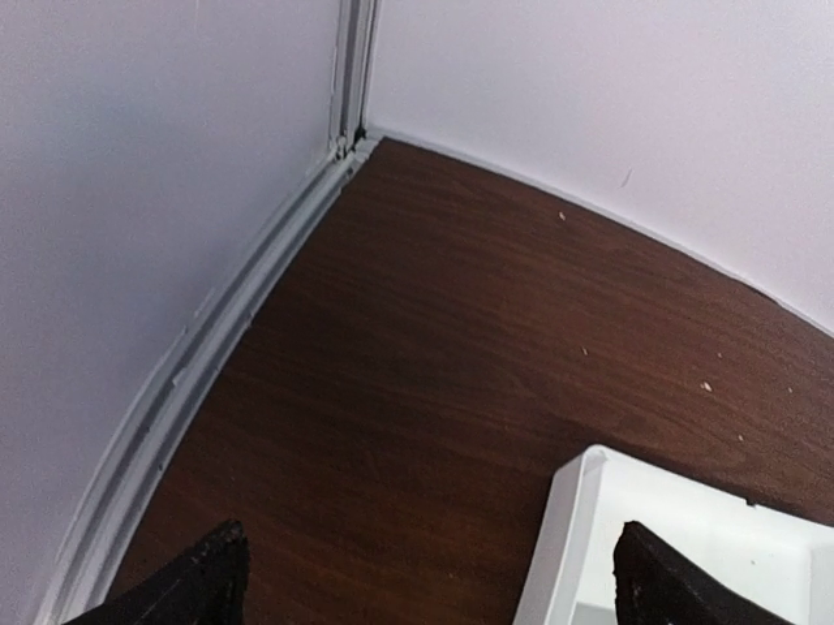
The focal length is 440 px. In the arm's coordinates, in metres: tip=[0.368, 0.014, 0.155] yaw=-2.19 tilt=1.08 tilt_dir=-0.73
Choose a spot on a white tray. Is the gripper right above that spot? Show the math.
White tray: at (765, 554)
Where the gripper would land: (378, 582)
Gap right in the image ≈ 0.294 m
Gap up in the image ≈ -0.010 m, ignoring height (the point only appears above the landing spot because of the viewpoint)
Image right, in the arm's axes = (cos(yaw), sin(yaw)) = (cos(-2.19), sin(-2.19)) = (-0.580, -0.814)
Image up, in the arm's axes = (-sin(yaw), cos(yaw)) = (0.814, -0.580)
Move = gap right * image right + gap up * image up = 0.294 * (-0.580, -0.814) + (-0.010) * (0.814, -0.580) = (-0.179, -0.234) m
New position = tip + move = (0.368, 0.014) + (-0.179, -0.234) = (0.189, -0.220) m
Distance to move = sqrt((-0.179)^2 + (-0.234)^2) = 0.295 m
Lined up (within 0.02 m)? 0.295 >= 0.02, so no
